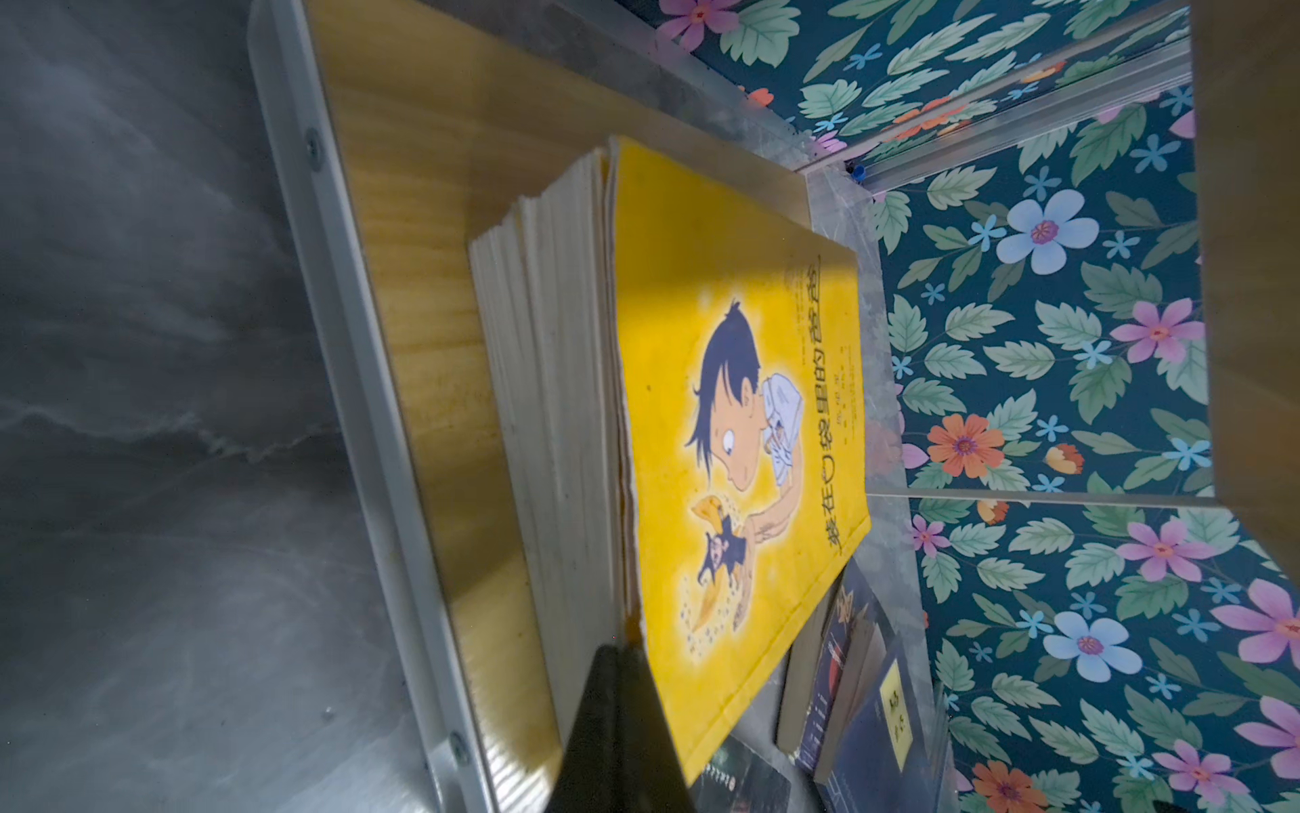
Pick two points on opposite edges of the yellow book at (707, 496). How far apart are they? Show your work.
Physical size ≈ 15.3 cm
Edges: (642, 146), (746, 706)
Size in pixels = √((746 - 642)² + (706 - 146)²) = 570 px
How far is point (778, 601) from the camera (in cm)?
16.7
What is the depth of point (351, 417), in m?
0.122
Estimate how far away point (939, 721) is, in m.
0.688
